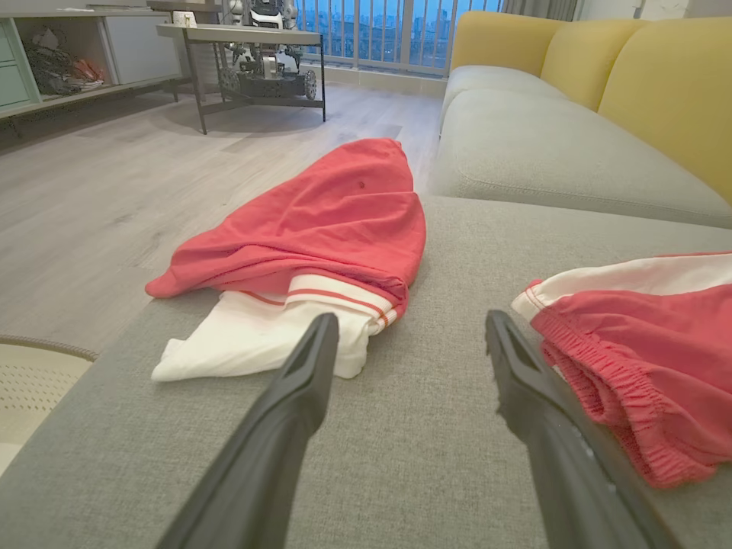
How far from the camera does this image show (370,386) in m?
0.23

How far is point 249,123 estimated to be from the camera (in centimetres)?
213.0

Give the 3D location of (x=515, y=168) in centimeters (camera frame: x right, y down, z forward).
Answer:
(27.7, -19.7, 66.8)

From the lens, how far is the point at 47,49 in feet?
6.09

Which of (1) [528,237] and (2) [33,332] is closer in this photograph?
(1) [528,237]

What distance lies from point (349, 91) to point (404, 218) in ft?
10.07

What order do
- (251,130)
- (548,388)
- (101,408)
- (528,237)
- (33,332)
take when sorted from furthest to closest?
(251,130), (33,332), (528,237), (101,408), (548,388)

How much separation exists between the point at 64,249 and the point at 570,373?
1312 millimetres

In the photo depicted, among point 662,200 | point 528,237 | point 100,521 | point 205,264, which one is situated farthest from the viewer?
point 662,200

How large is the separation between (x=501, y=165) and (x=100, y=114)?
2.35 m

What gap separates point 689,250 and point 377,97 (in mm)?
2877

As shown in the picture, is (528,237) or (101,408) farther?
(528,237)

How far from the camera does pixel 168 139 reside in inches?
72.42

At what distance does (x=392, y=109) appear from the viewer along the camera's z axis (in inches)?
102.28

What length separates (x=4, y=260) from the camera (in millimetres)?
1049

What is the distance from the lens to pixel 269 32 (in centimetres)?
171.5

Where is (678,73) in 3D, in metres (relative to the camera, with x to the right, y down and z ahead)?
(0.817, -0.530, 0.864)

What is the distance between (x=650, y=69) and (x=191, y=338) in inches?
54.27

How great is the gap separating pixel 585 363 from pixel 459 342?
0.267 ft

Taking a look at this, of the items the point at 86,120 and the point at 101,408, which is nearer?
the point at 101,408

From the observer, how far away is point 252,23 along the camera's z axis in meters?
2.36

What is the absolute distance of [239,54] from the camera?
97.92 inches

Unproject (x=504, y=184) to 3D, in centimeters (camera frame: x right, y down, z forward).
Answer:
(24.9, -16.3, 65.4)
